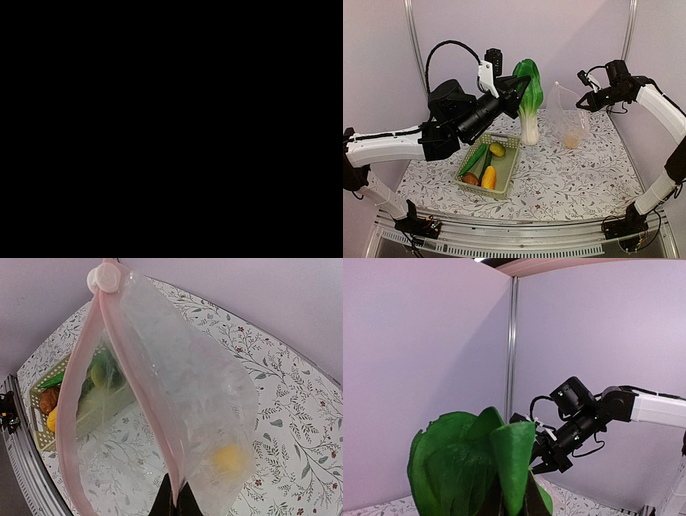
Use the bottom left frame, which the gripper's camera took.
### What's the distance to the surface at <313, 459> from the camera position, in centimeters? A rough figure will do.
30 cm

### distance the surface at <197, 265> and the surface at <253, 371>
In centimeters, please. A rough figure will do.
35 cm

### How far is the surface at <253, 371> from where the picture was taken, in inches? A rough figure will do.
16 in

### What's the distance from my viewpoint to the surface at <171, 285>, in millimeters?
619 mm

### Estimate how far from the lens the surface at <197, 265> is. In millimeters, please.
465 mm

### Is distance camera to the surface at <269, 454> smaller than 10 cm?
No

